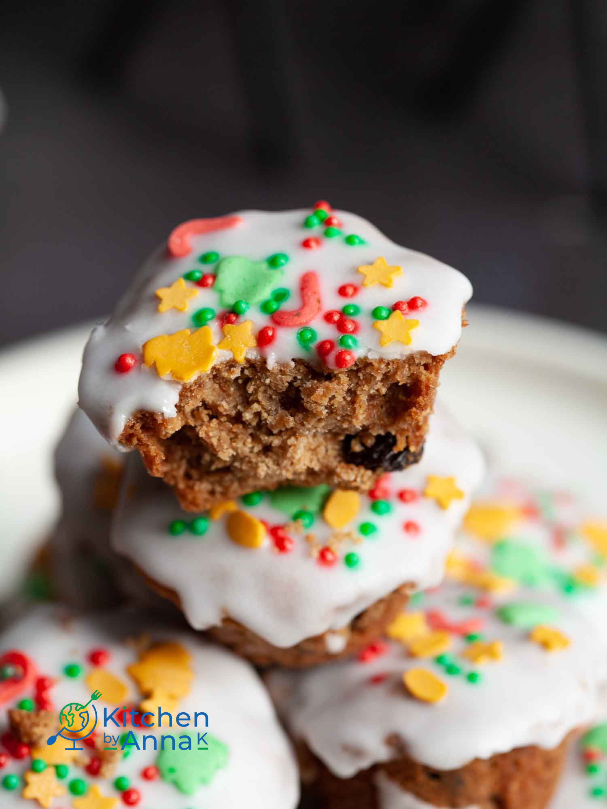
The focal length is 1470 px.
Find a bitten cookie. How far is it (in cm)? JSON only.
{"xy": [273, 355], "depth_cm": 18.4}
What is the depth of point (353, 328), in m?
0.18
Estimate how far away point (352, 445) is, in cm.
19.5
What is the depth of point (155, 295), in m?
0.20
